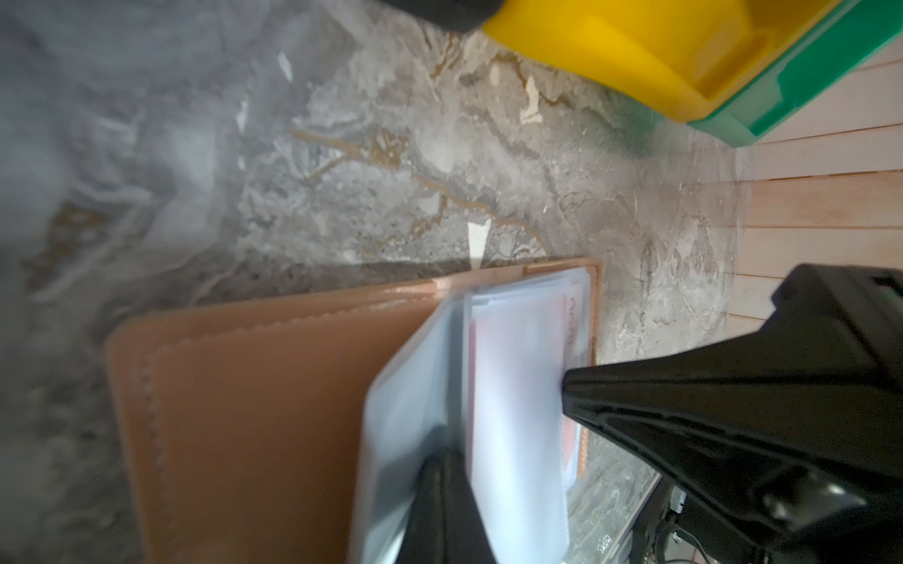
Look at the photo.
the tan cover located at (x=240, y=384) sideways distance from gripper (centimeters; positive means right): -3.9
